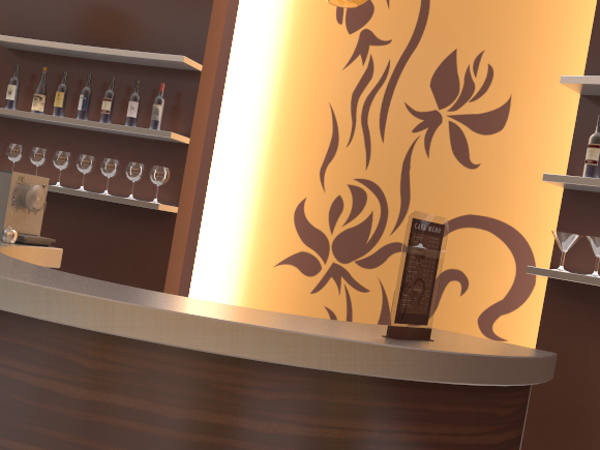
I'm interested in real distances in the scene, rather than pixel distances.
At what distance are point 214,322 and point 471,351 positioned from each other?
0.90 metres

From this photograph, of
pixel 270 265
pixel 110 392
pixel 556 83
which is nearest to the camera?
pixel 110 392

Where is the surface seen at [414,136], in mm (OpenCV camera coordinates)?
(686, -539, 5656)

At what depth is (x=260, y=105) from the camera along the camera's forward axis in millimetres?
6211

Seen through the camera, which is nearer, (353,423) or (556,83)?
(353,423)

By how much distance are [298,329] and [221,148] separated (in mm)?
3744

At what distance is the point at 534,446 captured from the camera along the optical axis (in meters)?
4.40

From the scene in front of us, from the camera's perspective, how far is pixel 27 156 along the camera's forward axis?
5756 mm

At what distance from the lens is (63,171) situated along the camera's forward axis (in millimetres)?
5711

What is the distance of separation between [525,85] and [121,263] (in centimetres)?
259

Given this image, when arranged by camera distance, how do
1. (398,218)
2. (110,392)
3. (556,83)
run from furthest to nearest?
(398,218), (556,83), (110,392)

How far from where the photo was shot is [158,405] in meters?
2.65

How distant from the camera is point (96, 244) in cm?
564

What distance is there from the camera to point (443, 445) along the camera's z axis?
2.98 metres

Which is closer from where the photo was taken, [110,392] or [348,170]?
[110,392]

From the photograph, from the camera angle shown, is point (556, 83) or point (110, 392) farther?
point (556, 83)

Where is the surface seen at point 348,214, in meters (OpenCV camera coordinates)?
(0.30, -0.06, 5.82)

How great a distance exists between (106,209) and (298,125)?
138cm

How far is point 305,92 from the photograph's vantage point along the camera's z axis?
6.05 metres

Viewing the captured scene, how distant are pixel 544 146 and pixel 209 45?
203cm

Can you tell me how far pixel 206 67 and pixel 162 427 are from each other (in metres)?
3.30

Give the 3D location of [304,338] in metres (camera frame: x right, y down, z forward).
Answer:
(0.01, 0.33, 2.66)

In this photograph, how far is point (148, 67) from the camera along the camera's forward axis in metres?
5.61
